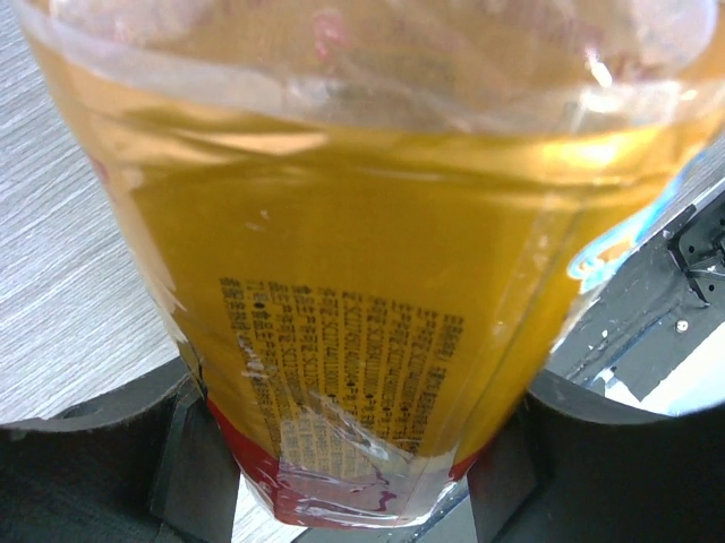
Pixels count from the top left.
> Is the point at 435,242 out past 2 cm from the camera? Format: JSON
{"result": true}
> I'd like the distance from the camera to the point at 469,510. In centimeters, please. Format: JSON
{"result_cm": 32.7}
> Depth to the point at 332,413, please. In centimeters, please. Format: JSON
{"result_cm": 7.2}
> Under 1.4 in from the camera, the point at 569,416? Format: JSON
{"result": false}
